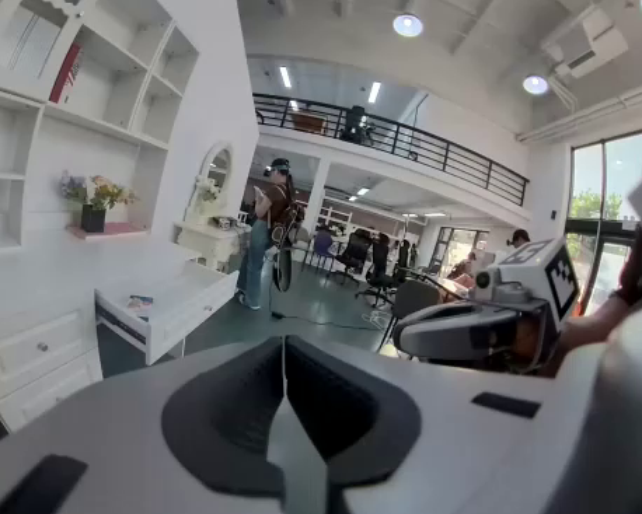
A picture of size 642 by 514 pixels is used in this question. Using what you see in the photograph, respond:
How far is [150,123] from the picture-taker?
32.57 inches

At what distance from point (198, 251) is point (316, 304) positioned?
1702 mm

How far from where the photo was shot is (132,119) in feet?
1.913

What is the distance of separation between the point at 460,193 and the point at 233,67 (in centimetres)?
491.7

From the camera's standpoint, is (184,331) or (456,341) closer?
(456,341)

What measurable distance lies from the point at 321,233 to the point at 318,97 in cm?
375.0

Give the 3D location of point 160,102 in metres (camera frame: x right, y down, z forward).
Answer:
(-0.892, -0.890, 0.804)

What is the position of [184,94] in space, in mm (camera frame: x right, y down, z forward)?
(-725, -904, 811)

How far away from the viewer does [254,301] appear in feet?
6.908

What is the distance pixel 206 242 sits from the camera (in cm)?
150.2

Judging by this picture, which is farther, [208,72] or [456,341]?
[208,72]

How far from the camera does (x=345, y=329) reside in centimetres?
237.2

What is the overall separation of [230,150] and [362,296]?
3.048 meters

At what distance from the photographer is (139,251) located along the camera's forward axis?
0.730 meters

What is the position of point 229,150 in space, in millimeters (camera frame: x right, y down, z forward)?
(-908, -1087, 1841)

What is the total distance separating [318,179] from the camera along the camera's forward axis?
13.878 feet

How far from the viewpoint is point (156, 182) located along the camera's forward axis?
0.916 meters

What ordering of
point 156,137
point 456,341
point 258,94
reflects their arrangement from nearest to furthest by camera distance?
point 456,341, point 156,137, point 258,94

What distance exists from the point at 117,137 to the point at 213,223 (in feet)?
3.663

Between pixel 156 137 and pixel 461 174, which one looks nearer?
pixel 156 137

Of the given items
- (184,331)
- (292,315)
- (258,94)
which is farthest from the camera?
(258,94)

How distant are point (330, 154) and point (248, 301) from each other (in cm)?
347.3

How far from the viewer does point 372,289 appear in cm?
391.4
